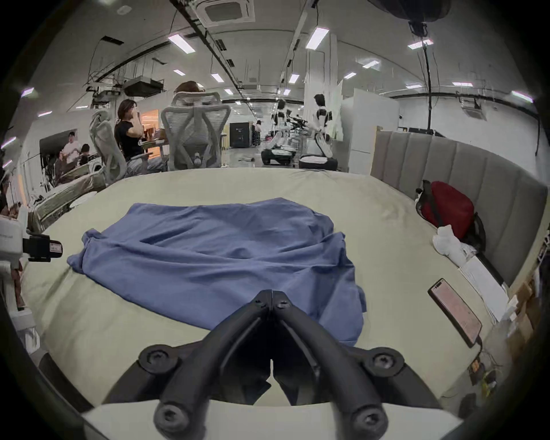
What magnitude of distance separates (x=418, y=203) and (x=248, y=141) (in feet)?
23.315

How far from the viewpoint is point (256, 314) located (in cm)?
7.8

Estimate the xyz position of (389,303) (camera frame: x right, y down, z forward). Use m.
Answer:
(0.183, 0.134, 0.197)

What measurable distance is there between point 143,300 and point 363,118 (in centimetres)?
341.6

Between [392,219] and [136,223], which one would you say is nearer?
[136,223]

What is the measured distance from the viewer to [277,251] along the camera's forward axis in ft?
0.873

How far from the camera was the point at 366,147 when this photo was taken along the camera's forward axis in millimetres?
2568

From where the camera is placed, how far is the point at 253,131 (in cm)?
659.5

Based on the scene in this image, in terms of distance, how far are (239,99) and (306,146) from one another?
5341 mm

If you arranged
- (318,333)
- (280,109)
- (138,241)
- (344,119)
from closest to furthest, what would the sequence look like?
(318,333), (138,241), (344,119), (280,109)

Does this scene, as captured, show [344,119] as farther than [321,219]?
Yes

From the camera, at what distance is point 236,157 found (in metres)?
4.673

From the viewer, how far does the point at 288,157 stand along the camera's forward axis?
3.504m

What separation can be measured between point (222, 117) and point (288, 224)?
3.668ft

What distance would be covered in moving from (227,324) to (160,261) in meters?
0.255

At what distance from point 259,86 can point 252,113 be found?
147.5 centimetres

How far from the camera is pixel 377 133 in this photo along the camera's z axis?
883 millimetres

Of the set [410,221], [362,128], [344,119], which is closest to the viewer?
[410,221]

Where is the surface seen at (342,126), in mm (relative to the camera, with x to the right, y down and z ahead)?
(1443, -2001, 2939)

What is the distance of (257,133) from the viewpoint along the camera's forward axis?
6.582 metres

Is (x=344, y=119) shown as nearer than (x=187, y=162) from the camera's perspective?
No

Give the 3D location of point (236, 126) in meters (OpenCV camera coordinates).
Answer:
(-1.694, -4.082, 6.237)

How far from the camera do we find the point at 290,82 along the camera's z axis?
541.6 cm
